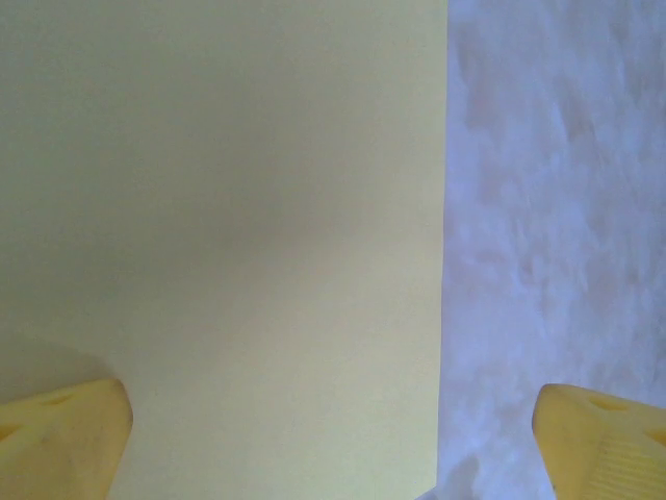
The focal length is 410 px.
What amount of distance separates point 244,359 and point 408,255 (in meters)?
0.07

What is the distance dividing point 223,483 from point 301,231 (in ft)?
0.24

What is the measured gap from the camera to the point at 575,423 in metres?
0.08

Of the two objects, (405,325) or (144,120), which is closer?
(144,120)

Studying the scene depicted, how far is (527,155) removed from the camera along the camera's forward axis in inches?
7.49

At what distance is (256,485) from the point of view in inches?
4.67

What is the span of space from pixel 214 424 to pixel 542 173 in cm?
18.5

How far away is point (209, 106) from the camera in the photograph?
0.10 metres

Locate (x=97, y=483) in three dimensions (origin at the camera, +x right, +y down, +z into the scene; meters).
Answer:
(-0.048, 0.048, 0.084)

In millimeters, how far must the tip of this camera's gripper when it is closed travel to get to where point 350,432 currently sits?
53

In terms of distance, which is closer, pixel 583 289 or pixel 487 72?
pixel 487 72

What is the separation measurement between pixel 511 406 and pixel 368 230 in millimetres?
133

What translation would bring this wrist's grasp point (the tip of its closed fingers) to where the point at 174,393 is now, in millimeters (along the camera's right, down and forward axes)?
(-39, 1, 8)

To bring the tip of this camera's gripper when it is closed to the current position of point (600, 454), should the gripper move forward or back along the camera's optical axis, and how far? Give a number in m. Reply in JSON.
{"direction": "back", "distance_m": 0.021}

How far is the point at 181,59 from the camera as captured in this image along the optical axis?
9.6 cm

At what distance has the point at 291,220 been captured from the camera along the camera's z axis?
11.8 centimetres

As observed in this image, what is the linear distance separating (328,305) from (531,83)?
0.478ft

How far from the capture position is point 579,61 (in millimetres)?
213

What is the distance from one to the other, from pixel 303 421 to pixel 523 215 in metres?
0.14

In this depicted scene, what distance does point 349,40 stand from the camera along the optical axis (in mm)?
124

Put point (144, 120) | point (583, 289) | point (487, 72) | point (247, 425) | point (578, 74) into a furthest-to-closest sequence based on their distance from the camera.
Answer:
point (583, 289), point (578, 74), point (487, 72), point (247, 425), point (144, 120)

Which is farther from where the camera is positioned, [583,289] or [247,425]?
[583,289]

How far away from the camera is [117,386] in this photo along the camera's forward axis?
92 millimetres

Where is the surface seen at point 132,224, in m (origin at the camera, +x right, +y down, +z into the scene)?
(-0.044, -0.007, 0.093)

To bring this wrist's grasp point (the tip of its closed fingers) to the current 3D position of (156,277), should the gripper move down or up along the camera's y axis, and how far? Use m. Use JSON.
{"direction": "up", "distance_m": 0.029}

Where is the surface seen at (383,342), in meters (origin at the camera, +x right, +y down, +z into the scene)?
(0.020, 0.031, 0.145)

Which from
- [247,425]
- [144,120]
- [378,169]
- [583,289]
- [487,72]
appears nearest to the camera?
[144,120]
